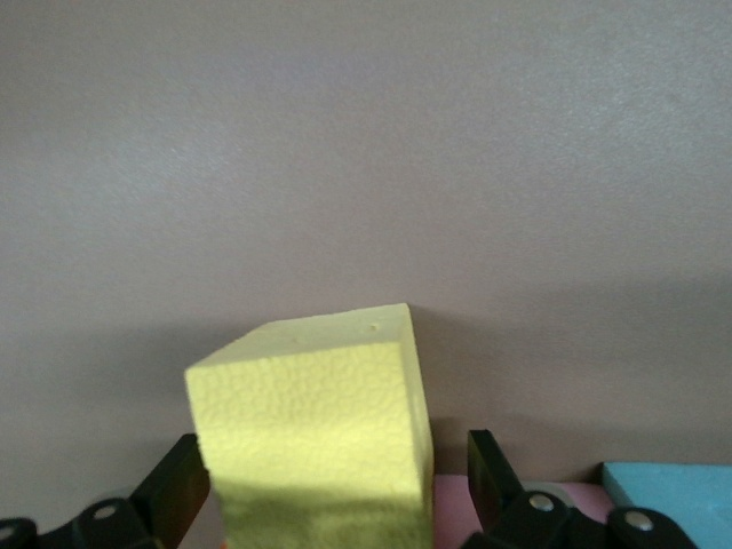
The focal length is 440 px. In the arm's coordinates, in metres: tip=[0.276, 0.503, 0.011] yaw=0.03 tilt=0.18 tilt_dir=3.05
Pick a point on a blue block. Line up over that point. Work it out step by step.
Blue block: at (692, 494)
Going straight down, the gripper lands at: (339, 437)
Gap right in the picture ~ 0.119 m
Gap up in the picture ~ -0.012 m
Picture right, in the arm's axes = (cos(yaw), sin(yaw)) = (cos(0.03), sin(0.03)) = (1.000, 0.030)
Picture up, in the arm's axes = (-sin(yaw), cos(yaw)) = (-0.030, 1.000)
Move = gap right * picture right + gap up * picture up = 0.119 * (1.000, 0.030) + (-0.012) * (-0.030, 1.000) = (0.119, -0.008) m
New position = tip + move = (0.276, 0.503) + (0.119, -0.008) = (0.395, 0.495) m
Distance to move = sqrt(0.119**2 + (-0.008)**2) = 0.119 m
Lined up to begin with (within 0.02 m)? 0.119 >= 0.02, so no
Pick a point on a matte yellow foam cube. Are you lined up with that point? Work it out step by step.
Matte yellow foam cube: at (311, 420)
Going straight down, the gripper lands at: (339, 437)
Gap right in the picture ~ 0.005 m (measured parallel to the ground, though from here the point appears left of the landing spot)
Gap up in the picture ~ 0.027 m
Picture right, in the arm's axes = (cos(yaw), sin(yaw)) = (cos(0.03), sin(0.03)) = (1.000, 0.030)
Picture up, in the arm's axes = (-sin(yaw), cos(yaw)) = (-0.030, 1.000)
Move = gap right * picture right + gap up * picture up = 0.005 * (1.000, 0.030) + 0.027 * (-0.030, 1.000) = (0.004, 0.027) m
New position = tip + move = (0.276, 0.503) + (0.004, 0.027) = (0.280, 0.530) m
Distance to move = sqrt(0.004**2 + 0.027**2) = 0.027 m
Lined up (within 0.02 m)? 0.027 >= 0.02, so no
